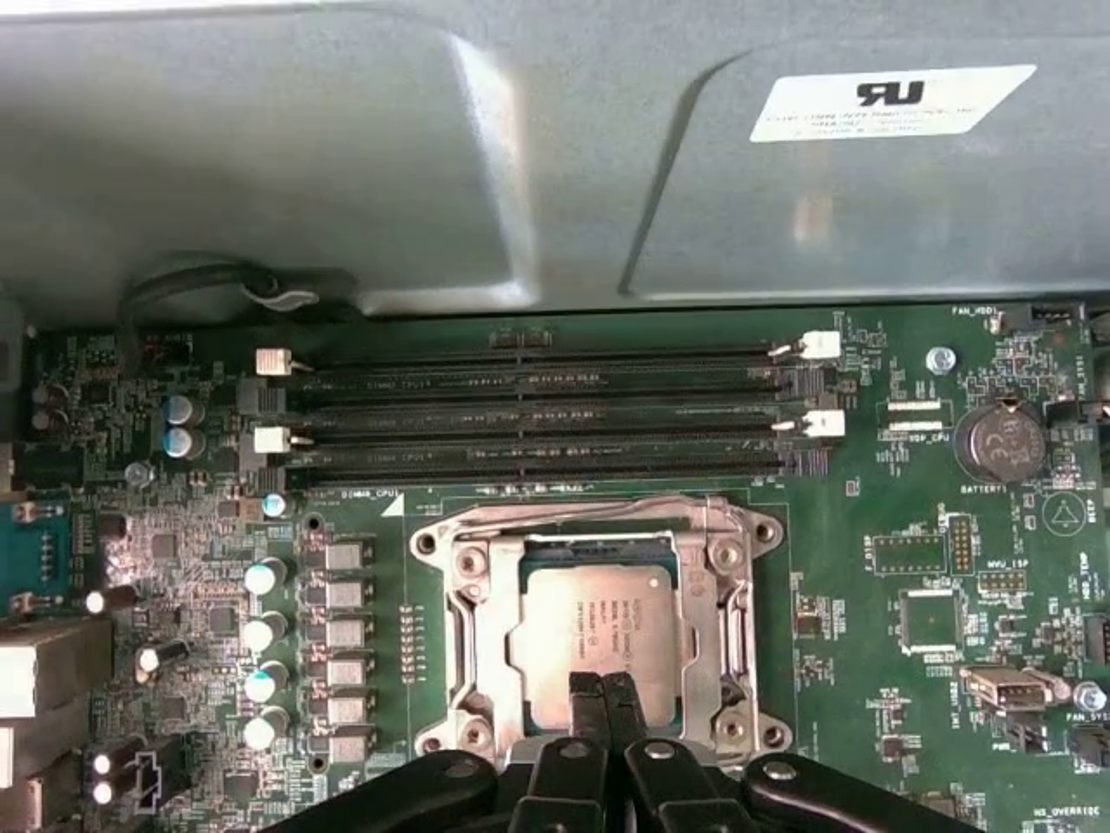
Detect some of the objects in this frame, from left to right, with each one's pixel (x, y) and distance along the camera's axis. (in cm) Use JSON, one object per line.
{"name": "silver cylindrical capacitor", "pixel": [44, 420], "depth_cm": 19.0}
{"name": "silver cylindrical capacitor", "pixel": [106, 762], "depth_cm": 17.7}
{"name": "silver cylindrical capacitor", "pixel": [115, 597], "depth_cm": 18.4}
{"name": "silver cylindrical capacitor", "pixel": [151, 660], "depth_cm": 17.9}
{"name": "silver cylindrical capacitor", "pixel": [182, 410], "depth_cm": 18.7}
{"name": "silver cylindrical capacitor", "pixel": [184, 443], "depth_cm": 18.6}
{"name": "black cable", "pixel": [257, 278], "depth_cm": 16.4}
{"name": "silver cylindrical capacitor", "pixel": [261, 733], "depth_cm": 18.2}
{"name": "silver cylindrical capacitor", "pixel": [262, 632], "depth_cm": 18.3}
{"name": "silver cylindrical capacitor", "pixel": [266, 575], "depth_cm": 18.4}
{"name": "silver cylindrical capacitor", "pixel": [269, 679], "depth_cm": 18.2}
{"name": "metal CPU socket bracket", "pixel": [479, 552], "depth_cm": 18.4}
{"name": "black RAM slot", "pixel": [526, 471], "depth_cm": 19.0}
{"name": "black RAM slot", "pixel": [528, 419], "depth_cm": 19.1}
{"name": "green motherboard", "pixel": [930, 606], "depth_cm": 19.0}
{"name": "white label sticker", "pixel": [956, 99], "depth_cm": 8.8}

